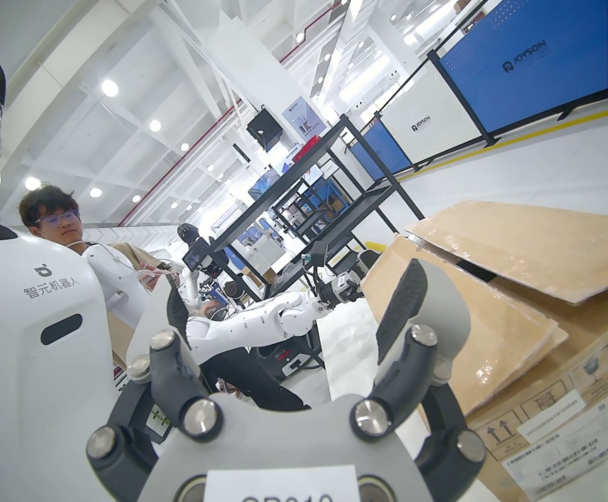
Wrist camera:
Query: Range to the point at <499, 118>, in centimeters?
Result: 202.3 centimeters.
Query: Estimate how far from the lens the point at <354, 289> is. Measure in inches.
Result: 19.3 inches.
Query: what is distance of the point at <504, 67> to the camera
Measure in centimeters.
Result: 167.8 centimeters.
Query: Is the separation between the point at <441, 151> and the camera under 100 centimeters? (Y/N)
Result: N.
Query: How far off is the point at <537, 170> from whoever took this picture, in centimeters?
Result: 143.1 centimeters.
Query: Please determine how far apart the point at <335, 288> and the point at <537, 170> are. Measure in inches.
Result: 75.8 inches.
